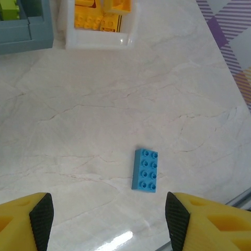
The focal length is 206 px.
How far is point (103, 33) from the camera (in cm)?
32.4
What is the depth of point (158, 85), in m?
0.398
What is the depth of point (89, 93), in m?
0.337
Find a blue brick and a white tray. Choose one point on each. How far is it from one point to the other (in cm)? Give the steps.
Blue brick: at (146, 169), depth ≈ 31.3 cm
White tray: at (101, 41), depth ≈ 32.9 cm
Offset in the image plane ≈ 21.4 cm
Depth offset = 32.9 − 31.3 = 1.6 cm
Distance = √(offset in the image plane² + depth offset²) = √(21.4² + 1.6²) = 21.5 cm
